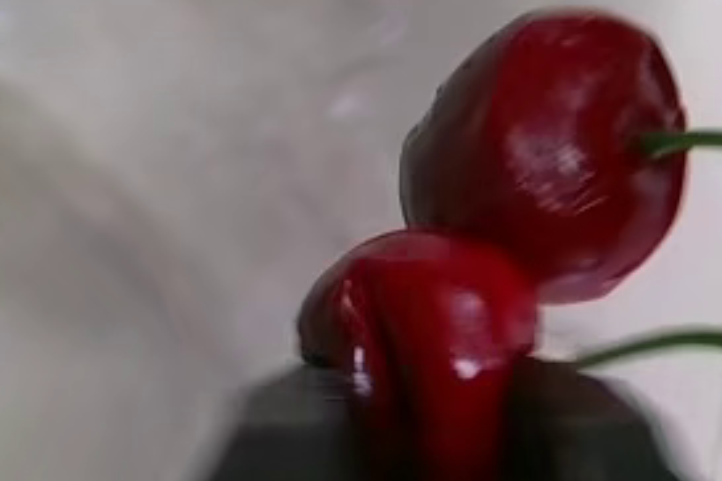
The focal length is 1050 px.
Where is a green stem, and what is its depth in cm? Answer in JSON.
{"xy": [688, 141], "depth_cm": 10.3}
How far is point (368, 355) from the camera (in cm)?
9.4
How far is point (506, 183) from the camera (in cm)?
10.0
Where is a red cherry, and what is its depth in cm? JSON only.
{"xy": [524, 157], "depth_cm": 9.9}
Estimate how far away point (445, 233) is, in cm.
9.9
